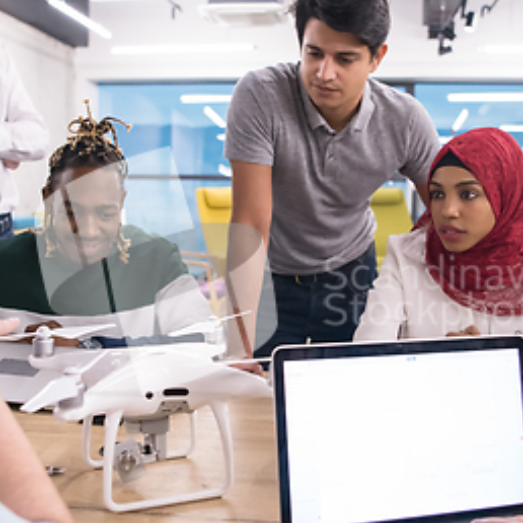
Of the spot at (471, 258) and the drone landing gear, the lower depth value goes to the drone landing gear.
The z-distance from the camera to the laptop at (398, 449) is 965 mm.
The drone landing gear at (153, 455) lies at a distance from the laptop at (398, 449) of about 360 mm.
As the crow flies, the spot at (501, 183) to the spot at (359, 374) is 807 mm.
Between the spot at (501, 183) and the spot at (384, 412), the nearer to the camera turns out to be the spot at (384, 412).
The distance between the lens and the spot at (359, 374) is 975 mm.
